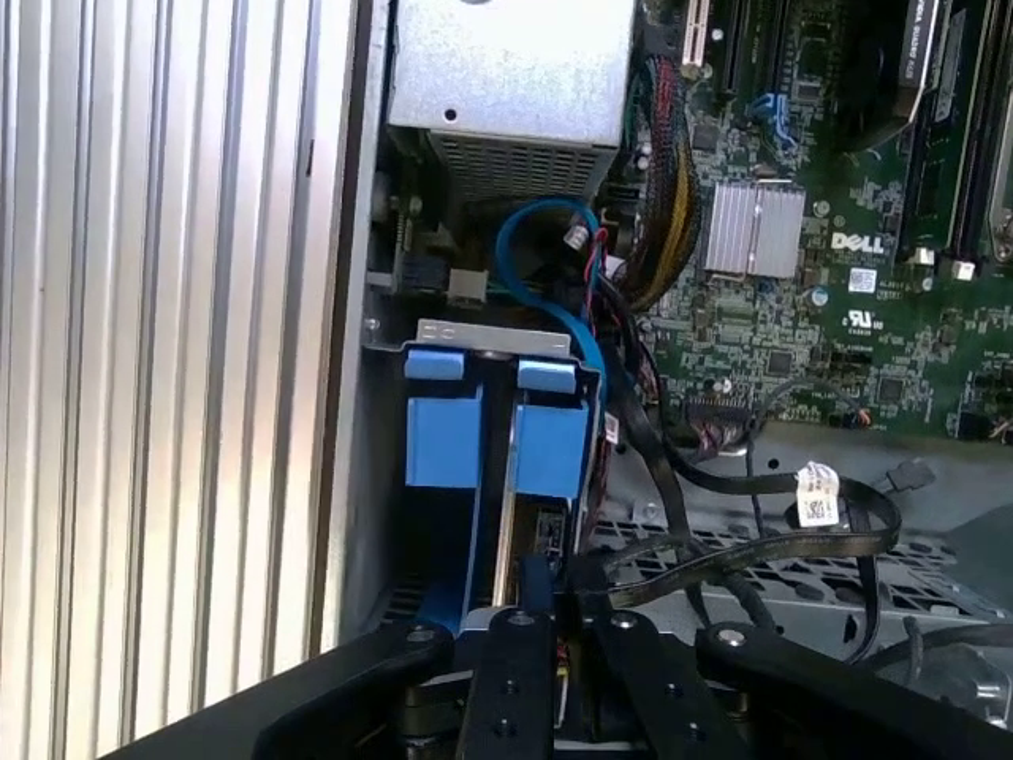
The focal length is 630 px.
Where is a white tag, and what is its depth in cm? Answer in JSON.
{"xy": [817, 478], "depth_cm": 21.3}
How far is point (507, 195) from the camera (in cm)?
22.8
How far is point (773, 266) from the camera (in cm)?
30.0
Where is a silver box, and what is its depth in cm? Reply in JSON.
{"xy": [518, 98], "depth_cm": 16.4}
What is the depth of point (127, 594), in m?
0.35
